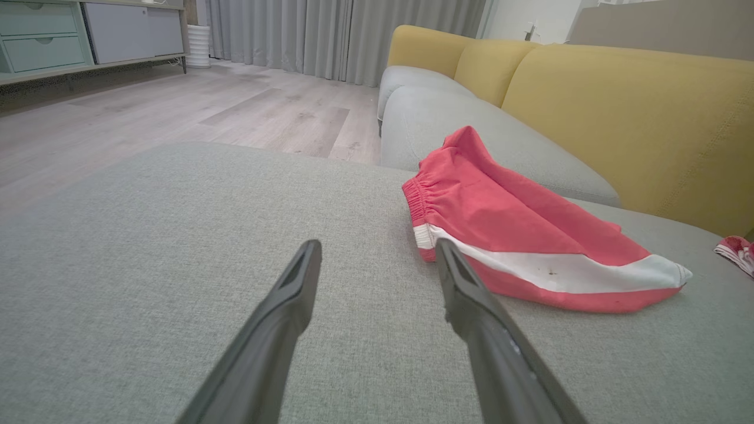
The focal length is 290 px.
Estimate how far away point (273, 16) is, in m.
3.138
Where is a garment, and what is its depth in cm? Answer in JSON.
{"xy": [551, 257], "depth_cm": 24.9}
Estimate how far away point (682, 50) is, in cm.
92.8
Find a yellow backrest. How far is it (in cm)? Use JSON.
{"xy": [645, 111], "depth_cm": 71.2}
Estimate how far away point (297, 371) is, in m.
0.174
